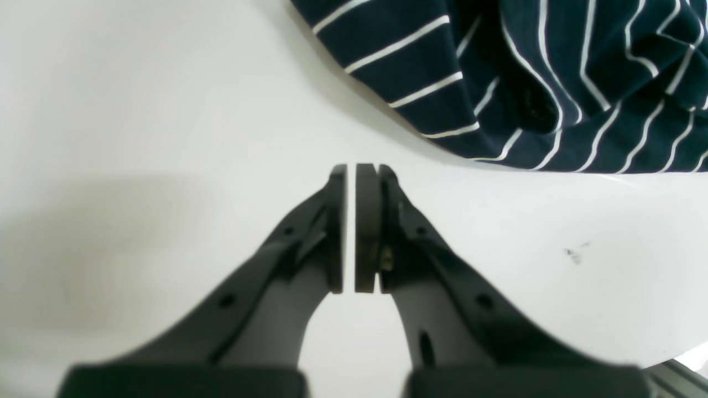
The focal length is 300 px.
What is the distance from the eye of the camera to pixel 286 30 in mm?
176

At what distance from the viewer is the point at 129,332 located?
0.20 m

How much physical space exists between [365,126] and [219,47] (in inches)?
3.83

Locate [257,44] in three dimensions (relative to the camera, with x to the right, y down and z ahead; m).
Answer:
(-0.060, -0.093, 0.176)

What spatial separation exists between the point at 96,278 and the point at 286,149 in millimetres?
148

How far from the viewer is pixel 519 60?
0.491 ft

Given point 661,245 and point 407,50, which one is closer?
point 407,50

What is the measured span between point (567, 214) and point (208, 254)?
0.23m

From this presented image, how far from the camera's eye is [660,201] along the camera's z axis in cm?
20.8

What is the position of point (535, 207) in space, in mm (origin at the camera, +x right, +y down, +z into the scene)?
(114, 3, 195)

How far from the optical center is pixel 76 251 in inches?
7.35

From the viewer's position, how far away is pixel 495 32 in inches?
6.30

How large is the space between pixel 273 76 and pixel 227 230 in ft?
0.33

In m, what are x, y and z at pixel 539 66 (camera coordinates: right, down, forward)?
(0.093, -0.071, 0.155)

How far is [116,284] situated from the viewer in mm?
191

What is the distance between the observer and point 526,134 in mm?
169

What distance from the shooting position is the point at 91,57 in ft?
0.56

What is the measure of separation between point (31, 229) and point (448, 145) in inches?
10.21

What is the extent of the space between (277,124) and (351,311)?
0.415 ft
